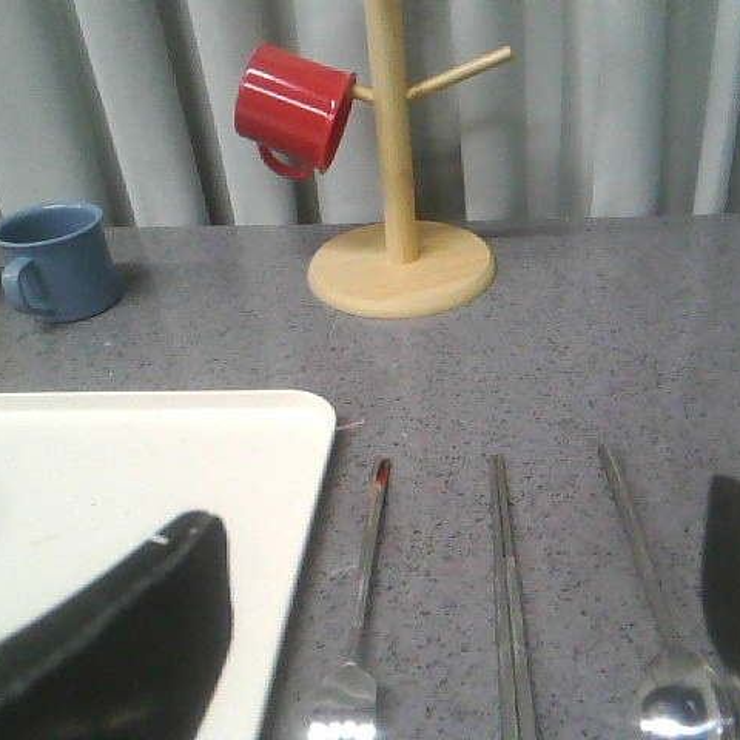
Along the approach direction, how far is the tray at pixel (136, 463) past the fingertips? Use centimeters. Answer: 27.6 cm
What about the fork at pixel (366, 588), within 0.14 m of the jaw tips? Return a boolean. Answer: false
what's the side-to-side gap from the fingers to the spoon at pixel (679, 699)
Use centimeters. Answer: right 8.3 cm
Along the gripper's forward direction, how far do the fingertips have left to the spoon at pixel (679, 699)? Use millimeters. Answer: 137 mm
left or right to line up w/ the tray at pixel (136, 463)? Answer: left
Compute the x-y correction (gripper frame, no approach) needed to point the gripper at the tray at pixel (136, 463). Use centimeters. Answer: left 18.3 cm / down 13.6 cm
